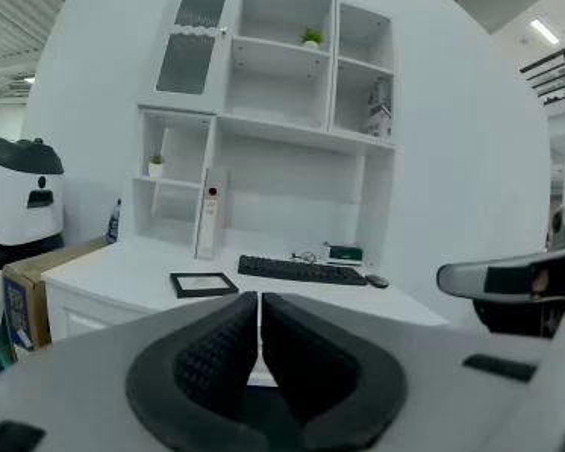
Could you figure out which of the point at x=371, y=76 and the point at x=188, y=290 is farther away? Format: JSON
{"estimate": "point at x=371, y=76"}
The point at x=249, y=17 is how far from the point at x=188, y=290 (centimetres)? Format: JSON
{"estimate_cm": 122.3}
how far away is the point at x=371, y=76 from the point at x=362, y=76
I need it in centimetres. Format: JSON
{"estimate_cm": 3.9}
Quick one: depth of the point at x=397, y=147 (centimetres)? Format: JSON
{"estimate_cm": 82.4}
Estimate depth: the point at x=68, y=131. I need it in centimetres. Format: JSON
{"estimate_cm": 90.6}
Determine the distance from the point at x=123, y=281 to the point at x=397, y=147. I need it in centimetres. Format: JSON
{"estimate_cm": 100.4}
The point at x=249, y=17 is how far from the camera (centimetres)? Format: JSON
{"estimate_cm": 83.3}
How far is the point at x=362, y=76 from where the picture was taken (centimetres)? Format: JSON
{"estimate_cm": 83.4}
